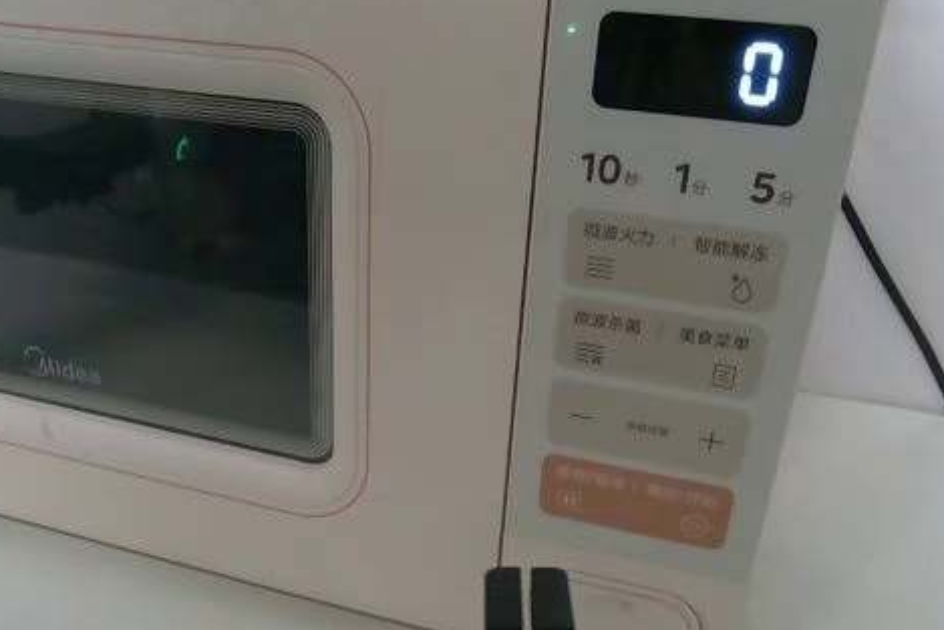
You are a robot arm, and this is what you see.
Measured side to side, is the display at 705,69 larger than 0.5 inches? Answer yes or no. Yes
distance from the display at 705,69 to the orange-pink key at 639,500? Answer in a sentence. They're about 5.0 inches apart.
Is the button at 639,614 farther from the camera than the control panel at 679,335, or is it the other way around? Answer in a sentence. The button is further.
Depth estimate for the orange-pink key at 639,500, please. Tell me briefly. About 9.5 inches from the camera.
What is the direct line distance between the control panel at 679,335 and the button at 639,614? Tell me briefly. About 3.9 inches apart.
